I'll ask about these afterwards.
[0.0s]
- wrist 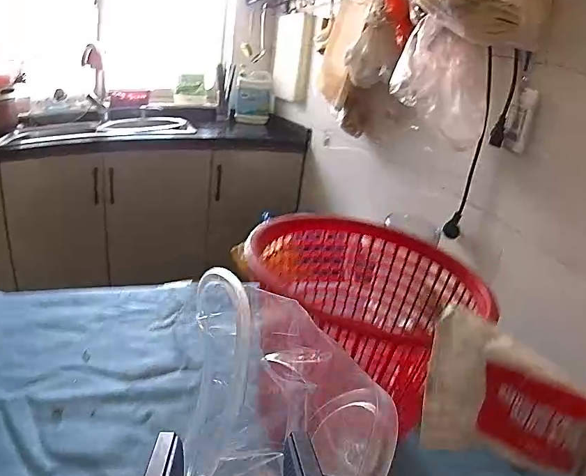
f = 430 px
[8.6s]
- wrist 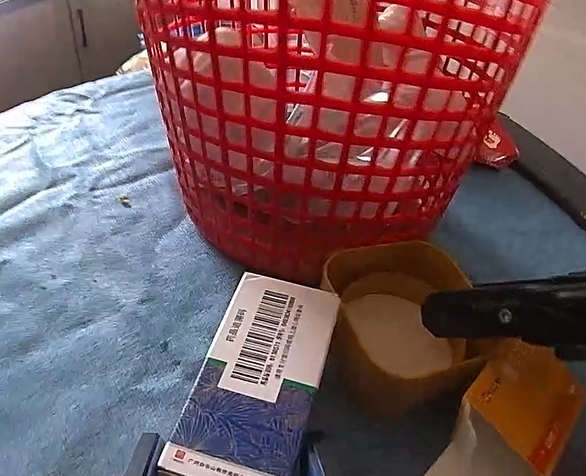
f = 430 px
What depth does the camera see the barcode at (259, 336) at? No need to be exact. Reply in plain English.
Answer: The z-distance from the camera to the barcode at (259, 336) is 128 millimetres.
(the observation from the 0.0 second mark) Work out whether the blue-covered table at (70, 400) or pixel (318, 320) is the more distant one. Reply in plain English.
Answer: Of the blue-covered table at (70, 400) and pixel (318, 320), the one with the larger depth is the blue-covered table at (70, 400).
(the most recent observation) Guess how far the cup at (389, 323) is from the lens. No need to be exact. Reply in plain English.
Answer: The photo places the cup at (389, 323) at a depth of 178 millimetres.
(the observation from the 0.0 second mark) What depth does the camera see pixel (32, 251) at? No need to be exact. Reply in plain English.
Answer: Pixel (32, 251) appears at a camera distance of 1331 millimetres.
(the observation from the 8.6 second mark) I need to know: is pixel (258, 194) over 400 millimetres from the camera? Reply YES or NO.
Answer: NO
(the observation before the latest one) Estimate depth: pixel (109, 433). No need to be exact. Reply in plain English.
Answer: Seen from the camera, pixel (109, 433) lies at a depth of 337 millimetres.
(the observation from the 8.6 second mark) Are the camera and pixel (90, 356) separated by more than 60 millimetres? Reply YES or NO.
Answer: YES
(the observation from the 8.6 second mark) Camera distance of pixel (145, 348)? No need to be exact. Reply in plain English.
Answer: Pixel (145, 348) appears at a camera distance of 162 millimetres.
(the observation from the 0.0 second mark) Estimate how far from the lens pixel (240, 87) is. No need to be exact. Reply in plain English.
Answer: Pixel (240, 87) has a depth from the camera of 1787 millimetres.
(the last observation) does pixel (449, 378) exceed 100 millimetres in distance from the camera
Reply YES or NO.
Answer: YES
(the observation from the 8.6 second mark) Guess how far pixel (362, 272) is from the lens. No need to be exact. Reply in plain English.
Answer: The distance from the camera to pixel (362, 272) comes out to 184 millimetres.
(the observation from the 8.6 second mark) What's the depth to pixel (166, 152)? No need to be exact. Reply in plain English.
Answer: The distance from the camera to pixel (166, 152) is 285 millimetres.
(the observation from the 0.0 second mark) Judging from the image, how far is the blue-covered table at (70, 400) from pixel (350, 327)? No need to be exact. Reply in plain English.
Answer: Between the blue-covered table at (70, 400) and pixel (350, 327), the distance is 300 millimetres.
